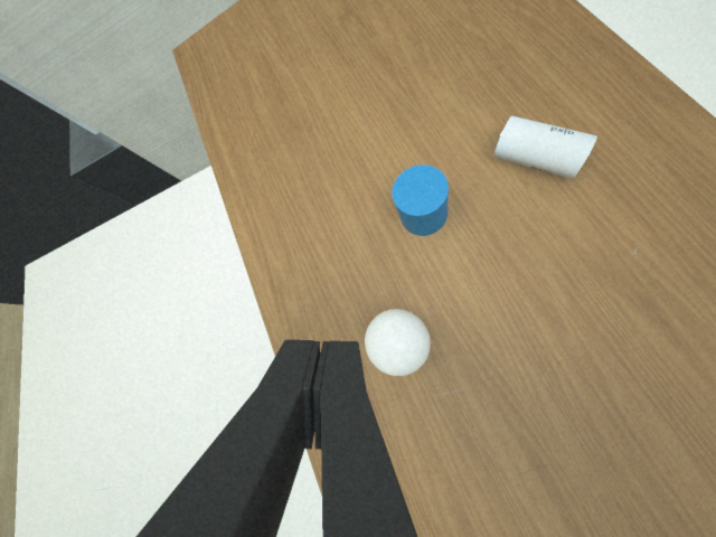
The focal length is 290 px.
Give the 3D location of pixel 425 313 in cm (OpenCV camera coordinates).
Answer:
(4.6, 3.1, 19.9)

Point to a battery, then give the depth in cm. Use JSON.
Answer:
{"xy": [544, 147], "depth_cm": 17.9}

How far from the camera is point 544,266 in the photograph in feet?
0.609

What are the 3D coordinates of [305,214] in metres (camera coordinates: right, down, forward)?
(-0.043, -0.045, 0.244)

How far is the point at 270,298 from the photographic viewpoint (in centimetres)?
23.6

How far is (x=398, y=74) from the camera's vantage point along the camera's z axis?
24.9 centimetres

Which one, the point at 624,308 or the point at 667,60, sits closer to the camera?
the point at 624,308

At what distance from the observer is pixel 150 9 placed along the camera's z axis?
0.392 m

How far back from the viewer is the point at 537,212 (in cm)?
19.4

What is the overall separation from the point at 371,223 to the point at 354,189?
0.034 m

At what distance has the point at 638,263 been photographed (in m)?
0.172

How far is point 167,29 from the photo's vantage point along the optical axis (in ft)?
1.369

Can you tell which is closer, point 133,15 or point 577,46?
point 577,46

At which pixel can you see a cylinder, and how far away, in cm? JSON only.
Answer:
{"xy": [422, 199], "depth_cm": 17.9}

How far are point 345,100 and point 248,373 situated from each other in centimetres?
24.2

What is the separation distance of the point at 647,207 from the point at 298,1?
1.183 ft

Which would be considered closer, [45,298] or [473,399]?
[473,399]

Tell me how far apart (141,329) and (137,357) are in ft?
0.080

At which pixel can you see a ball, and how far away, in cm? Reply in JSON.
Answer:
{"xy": [397, 342], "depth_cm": 16.2}

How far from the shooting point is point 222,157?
28.6 cm
